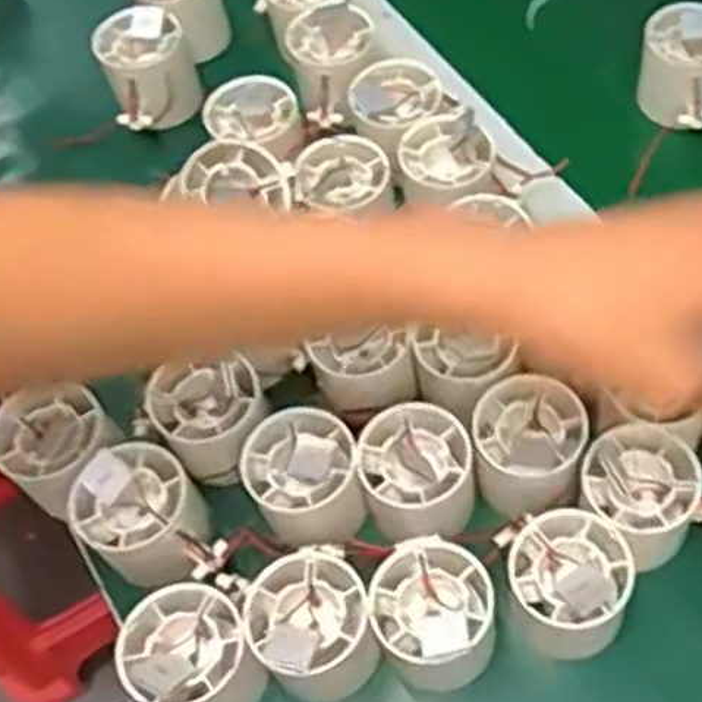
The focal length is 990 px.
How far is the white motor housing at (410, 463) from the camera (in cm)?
48.7
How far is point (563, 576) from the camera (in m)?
0.429
